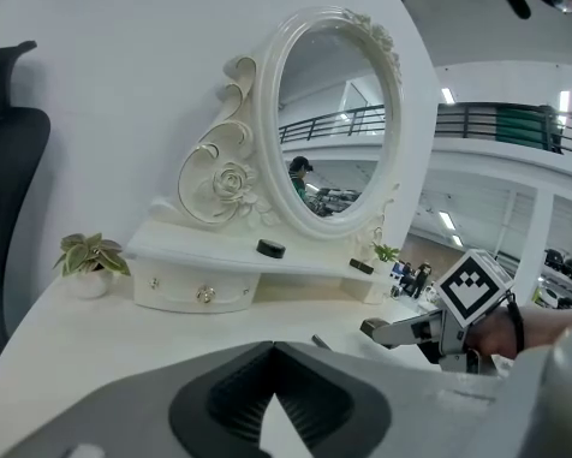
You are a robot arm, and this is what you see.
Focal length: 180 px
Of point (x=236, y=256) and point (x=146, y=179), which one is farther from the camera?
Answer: point (x=146, y=179)
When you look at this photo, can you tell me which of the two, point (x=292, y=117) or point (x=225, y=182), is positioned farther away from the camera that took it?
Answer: point (x=292, y=117)
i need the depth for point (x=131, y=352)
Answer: 0.113m
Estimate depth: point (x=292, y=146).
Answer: 4.942m
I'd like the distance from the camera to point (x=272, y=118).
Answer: 0.310m
